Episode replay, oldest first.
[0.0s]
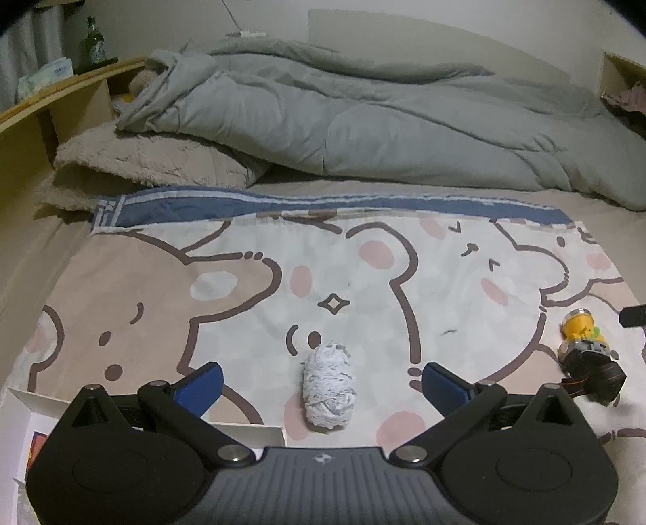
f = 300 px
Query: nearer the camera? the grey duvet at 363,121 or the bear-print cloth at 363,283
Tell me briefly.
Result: The bear-print cloth is nearer.
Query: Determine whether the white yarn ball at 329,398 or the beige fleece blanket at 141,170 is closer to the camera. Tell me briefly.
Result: The white yarn ball, it seems.
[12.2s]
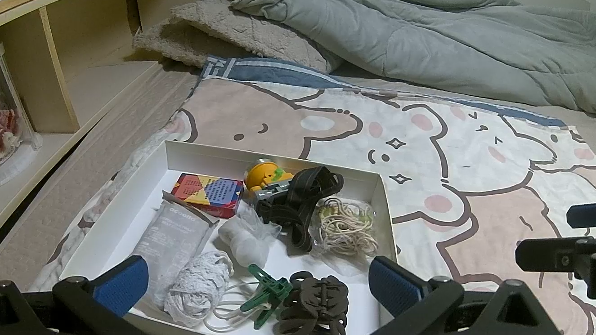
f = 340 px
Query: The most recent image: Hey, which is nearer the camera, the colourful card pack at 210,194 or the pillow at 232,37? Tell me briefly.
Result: The colourful card pack, by the look of it.
